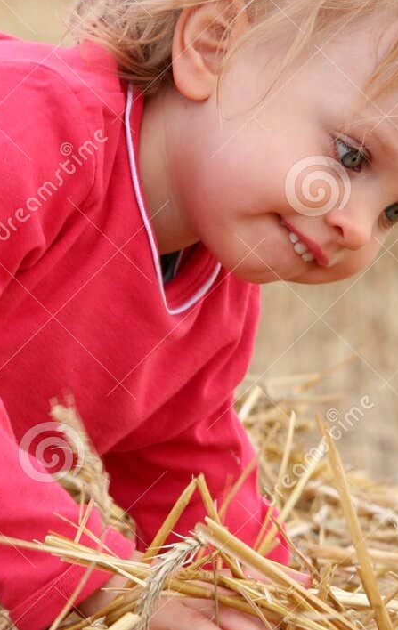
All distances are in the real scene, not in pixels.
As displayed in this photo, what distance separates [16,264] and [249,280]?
0.29 m

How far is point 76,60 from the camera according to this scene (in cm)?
163

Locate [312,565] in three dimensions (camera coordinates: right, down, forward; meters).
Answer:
(0.11, 0.24, 1.45)

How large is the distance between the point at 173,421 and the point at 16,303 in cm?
32

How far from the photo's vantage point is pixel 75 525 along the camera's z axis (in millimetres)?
1386

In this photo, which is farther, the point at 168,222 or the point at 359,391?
the point at 359,391

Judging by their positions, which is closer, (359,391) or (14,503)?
(14,503)

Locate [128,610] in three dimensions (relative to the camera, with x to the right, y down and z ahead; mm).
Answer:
(-65, 274, 1388)

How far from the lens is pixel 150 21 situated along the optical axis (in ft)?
5.40

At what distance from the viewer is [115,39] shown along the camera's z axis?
5.47ft

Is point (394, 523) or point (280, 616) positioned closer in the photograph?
point (280, 616)

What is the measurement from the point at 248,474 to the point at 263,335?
1.89 m

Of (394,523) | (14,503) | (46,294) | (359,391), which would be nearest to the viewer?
(14,503)

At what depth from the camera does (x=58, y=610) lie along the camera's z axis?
1392 millimetres

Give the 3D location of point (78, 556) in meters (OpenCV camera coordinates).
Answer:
(-0.11, 0.22, 1.35)

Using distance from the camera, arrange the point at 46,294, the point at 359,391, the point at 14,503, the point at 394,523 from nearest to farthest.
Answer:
1. the point at 14,503
2. the point at 46,294
3. the point at 394,523
4. the point at 359,391

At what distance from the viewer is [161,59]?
5.41 ft

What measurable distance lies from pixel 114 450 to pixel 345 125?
1.97 ft

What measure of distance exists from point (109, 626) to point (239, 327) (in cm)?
53

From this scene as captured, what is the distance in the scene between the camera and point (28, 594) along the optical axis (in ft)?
4.54

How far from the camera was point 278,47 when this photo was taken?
153 cm

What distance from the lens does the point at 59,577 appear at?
1.38m

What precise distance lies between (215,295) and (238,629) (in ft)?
1.70
